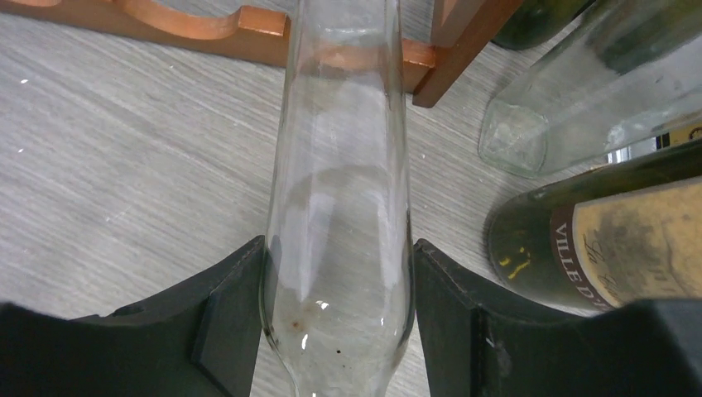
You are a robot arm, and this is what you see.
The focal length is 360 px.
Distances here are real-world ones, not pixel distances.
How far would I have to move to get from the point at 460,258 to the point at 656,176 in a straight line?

12.6 centimetres

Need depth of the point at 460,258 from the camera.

24.1 centimetres

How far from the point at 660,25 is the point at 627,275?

9.6 centimetres

